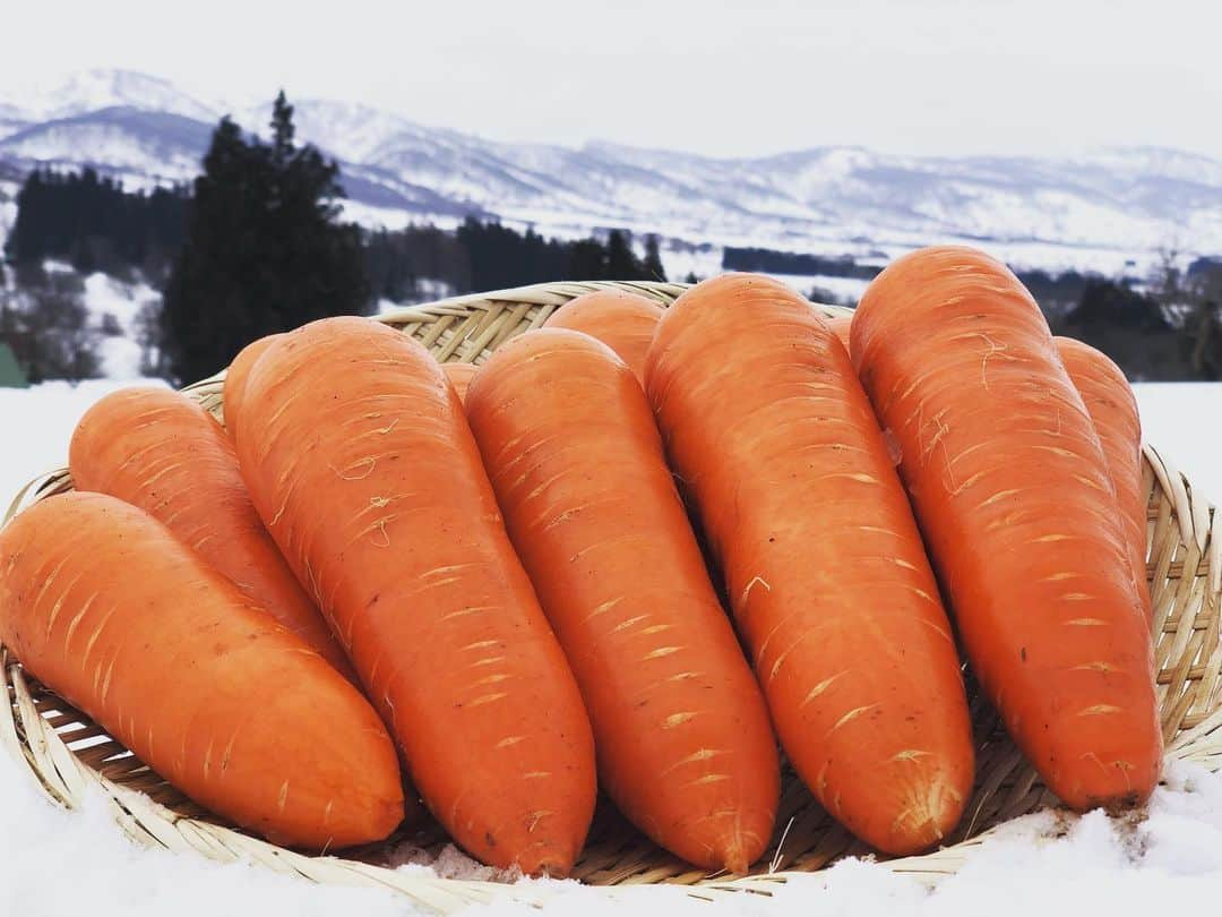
the carrot @ (x=816, y=558) depth from viewpoint (millimetres) = 507
length of the carrot @ (x=816, y=558) (millimetres) = 170
required jaw opening for the carrot @ (x=816, y=558) (millimetres) = 56
